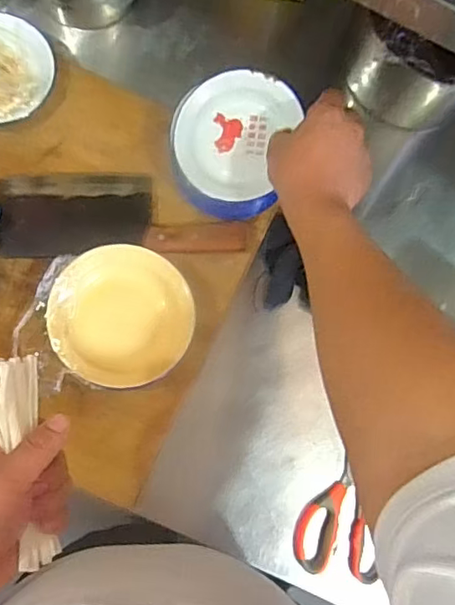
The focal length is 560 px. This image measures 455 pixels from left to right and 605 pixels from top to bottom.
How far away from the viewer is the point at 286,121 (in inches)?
23.30

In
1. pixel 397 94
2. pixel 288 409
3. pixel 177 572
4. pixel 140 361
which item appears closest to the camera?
pixel 177 572

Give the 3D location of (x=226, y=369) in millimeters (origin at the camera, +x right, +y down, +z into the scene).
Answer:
(-3, 84, 670)

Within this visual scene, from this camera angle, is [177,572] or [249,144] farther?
[249,144]

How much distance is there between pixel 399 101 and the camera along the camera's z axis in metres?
0.75

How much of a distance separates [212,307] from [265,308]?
0.07m

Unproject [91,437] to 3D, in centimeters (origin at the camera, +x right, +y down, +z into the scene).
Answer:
(-15.3, 15.4, 61.2)

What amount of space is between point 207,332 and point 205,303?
0.03 m

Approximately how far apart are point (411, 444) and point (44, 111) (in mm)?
577

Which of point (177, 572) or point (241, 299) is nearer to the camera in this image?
point (177, 572)

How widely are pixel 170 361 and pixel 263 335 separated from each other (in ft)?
0.42

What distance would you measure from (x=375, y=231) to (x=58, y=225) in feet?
1.54

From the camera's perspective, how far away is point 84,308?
0.59 meters

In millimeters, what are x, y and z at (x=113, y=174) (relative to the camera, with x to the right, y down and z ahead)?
(-134, -146, 658)

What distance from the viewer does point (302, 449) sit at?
0.65m

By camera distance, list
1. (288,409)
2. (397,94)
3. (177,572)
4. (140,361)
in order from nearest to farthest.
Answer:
(177,572), (140,361), (288,409), (397,94)

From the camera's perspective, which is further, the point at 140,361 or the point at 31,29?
the point at 31,29

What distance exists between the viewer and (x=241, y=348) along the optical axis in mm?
674

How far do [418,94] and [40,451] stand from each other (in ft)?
2.08

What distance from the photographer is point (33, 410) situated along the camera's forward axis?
0.42m

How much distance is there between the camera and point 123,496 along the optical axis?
0.60 metres

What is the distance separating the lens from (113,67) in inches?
28.73
